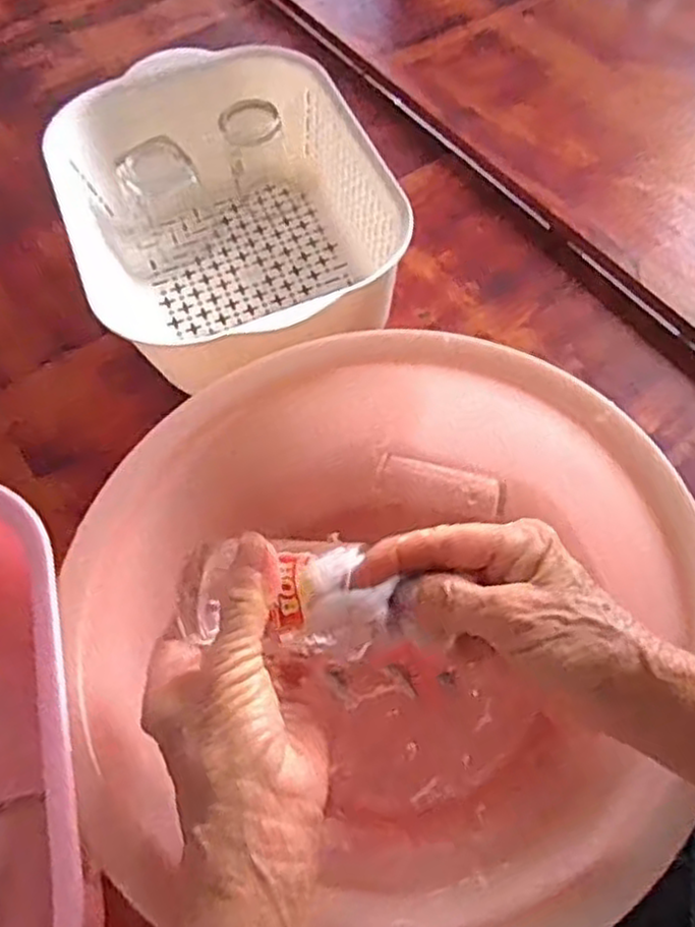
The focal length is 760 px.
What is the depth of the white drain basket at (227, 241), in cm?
58.2
